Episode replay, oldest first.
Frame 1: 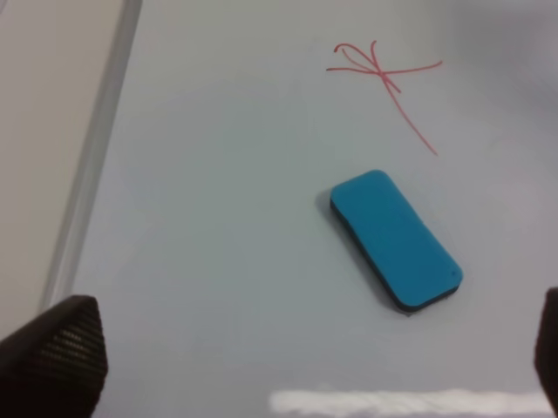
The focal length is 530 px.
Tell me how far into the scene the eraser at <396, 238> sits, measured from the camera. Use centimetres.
Around 37.0 cm.
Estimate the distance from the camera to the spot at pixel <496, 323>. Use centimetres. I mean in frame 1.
Around 35.6 cm.
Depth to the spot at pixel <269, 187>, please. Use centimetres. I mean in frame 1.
Around 41.1 cm.
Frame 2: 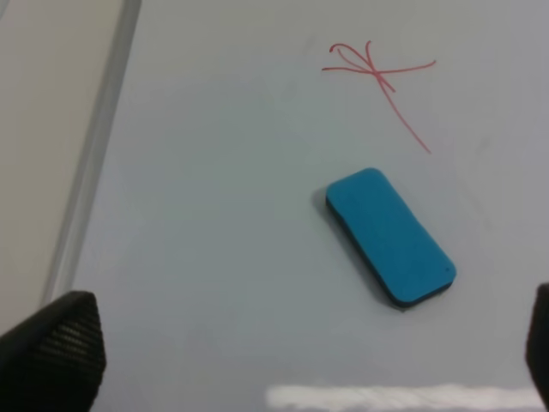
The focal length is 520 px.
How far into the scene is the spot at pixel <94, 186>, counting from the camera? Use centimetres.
Around 42.0 cm.
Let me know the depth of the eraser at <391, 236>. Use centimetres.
Around 37.0 cm.
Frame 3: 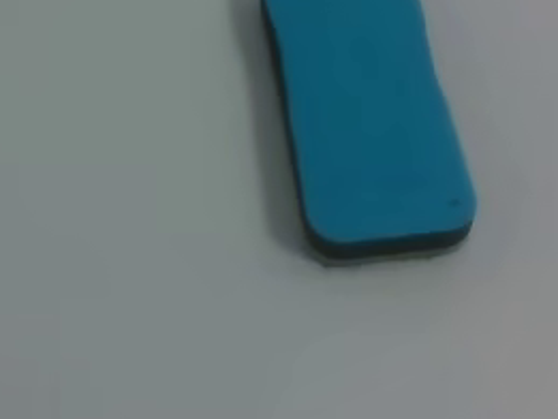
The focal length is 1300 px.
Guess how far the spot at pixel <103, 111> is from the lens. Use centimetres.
Around 40.1 cm.
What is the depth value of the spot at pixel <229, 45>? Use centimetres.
Around 41.0 cm.
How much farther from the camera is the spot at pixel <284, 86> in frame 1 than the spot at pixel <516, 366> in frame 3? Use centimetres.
7.7 cm.
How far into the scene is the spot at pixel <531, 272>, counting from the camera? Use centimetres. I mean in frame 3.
Around 38.5 cm.
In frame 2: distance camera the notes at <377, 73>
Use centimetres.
Around 45.1 cm.
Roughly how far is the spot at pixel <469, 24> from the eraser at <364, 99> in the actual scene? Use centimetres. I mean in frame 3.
Around 5.2 cm.
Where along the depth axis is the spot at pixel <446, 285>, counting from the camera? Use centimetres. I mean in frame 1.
Around 35.5 cm.
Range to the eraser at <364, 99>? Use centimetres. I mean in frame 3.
Around 38.8 cm.
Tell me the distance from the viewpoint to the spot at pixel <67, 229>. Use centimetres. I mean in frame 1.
Around 40.5 cm.
